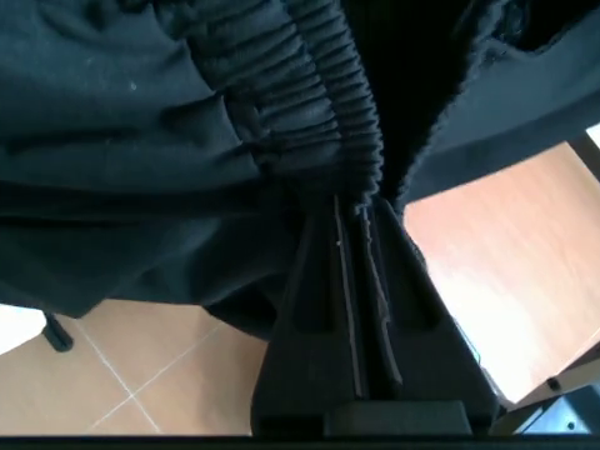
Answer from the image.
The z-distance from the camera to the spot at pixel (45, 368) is 112 centimeters.
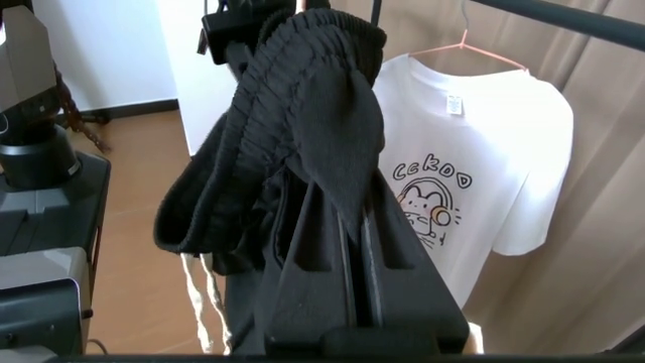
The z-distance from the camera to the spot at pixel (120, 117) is 236 centimeters.
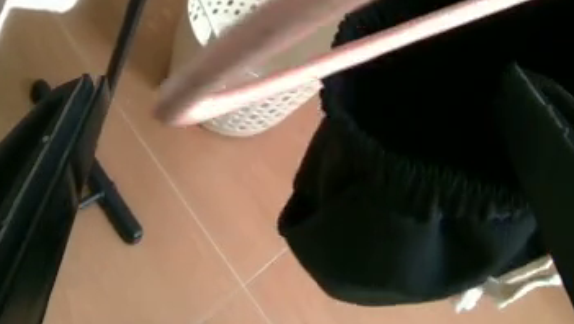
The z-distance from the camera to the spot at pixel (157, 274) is 110 centimeters.
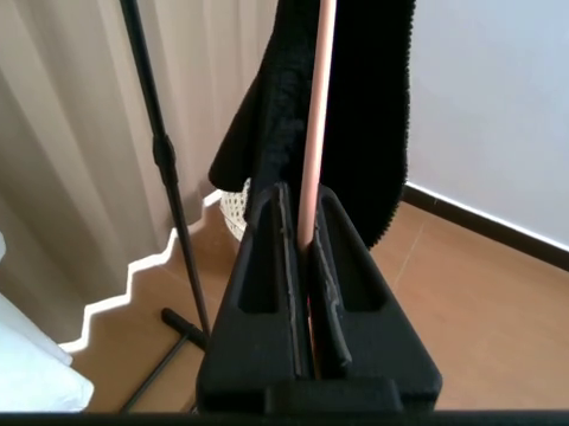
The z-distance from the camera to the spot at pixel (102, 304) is 126 centimeters.
